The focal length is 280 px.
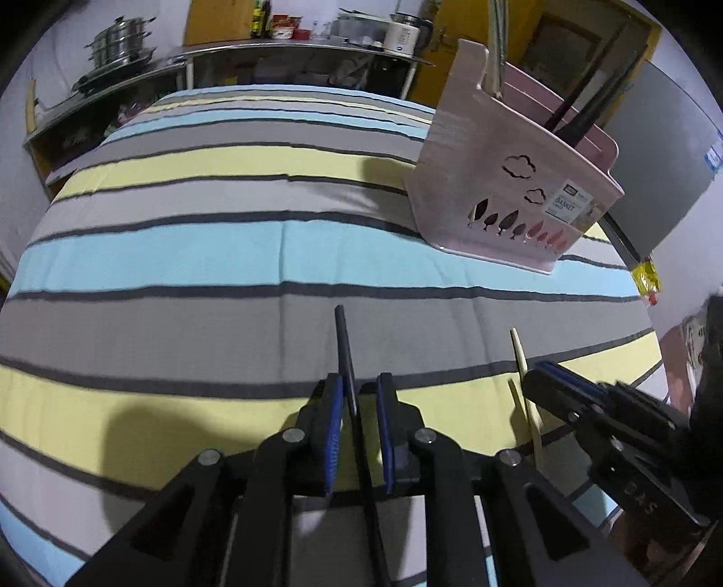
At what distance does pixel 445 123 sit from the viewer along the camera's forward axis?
6.02 inches

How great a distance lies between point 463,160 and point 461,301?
8.6cm

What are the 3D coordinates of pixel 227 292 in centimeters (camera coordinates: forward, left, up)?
(13.1, 6.6, 0.9)

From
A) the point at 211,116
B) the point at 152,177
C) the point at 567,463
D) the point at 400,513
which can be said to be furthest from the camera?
the point at 211,116

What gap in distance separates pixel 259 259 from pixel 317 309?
4.4 centimetres

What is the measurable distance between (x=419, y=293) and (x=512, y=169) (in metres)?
0.095

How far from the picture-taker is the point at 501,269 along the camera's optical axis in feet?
0.621

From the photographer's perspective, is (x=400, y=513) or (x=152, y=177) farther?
(x=152, y=177)

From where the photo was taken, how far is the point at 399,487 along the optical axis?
65 millimetres

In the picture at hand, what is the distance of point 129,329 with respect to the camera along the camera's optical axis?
0.107m

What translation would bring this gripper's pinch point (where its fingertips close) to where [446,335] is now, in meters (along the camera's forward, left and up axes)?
(0.018, -0.050, 0.021)

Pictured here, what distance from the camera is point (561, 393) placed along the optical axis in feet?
0.359

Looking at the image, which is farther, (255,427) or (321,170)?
(321,170)

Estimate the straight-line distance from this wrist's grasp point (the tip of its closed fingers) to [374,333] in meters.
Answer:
0.027

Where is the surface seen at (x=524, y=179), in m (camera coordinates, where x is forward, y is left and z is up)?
(0.133, -0.101, 0.080)

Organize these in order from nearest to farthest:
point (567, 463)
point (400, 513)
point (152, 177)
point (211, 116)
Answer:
1. point (400, 513)
2. point (567, 463)
3. point (152, 177)
4. point (211, 116)

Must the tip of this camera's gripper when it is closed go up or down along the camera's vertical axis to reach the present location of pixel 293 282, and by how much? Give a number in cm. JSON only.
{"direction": "up", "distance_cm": 4.9}

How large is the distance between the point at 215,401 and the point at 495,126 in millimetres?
190

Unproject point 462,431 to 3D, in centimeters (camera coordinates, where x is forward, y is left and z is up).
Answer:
(12.3, -5.3, -6.1)

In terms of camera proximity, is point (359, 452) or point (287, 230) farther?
point (287, 230)

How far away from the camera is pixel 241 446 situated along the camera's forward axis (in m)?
0.099

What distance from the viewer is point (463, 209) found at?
6.30 inches

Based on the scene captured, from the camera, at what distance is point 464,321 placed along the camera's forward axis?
0.156m

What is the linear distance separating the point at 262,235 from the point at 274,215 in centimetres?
1.9

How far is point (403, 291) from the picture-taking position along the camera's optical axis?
0.512 ft

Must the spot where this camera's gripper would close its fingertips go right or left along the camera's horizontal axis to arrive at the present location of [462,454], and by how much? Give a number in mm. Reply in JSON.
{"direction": "right", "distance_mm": 30}

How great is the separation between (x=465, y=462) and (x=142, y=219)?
0.217 meters
